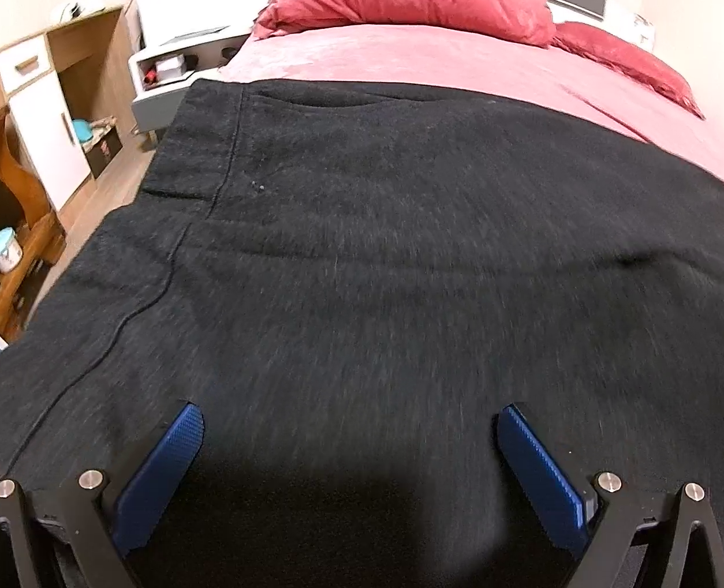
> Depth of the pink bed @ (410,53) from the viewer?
About 452 mm.
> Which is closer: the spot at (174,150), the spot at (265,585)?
The spot at (265,585).
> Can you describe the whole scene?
A large piece of black fabric with a visible seam lies across a bed with pink bedding and red pillows at the far end. Two dark gripper fingers with blue pads reach in from the bottom corners. On the left are a white and wood desk or cabinet, part of a brown wooden piece of furniture, and a low white and grey unit with small items on its shelf.
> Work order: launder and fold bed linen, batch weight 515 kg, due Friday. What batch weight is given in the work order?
515 kg
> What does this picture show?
It shows a dark garment or cloth spread over a bed with pink bedding, seen from above a gripper with two blue-padded fingers.
